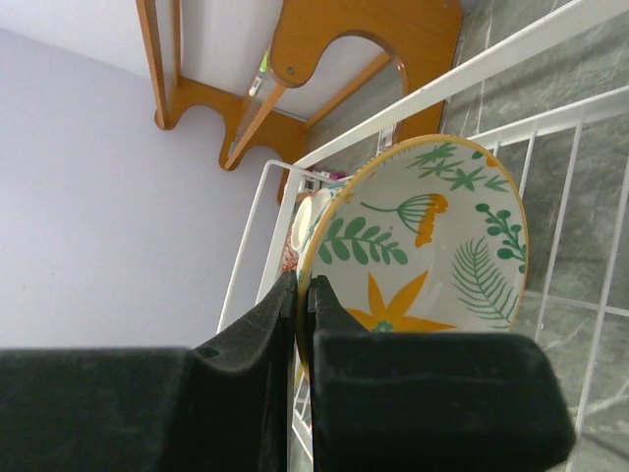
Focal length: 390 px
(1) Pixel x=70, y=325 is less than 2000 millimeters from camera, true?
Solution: yes
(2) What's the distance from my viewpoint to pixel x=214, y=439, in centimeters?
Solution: about 2.9 centimeters
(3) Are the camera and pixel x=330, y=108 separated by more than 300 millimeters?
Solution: yes
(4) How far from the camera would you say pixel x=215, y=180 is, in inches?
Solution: about 32.1 inches
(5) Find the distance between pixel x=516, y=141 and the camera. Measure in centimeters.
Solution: about 27.2 centimeters
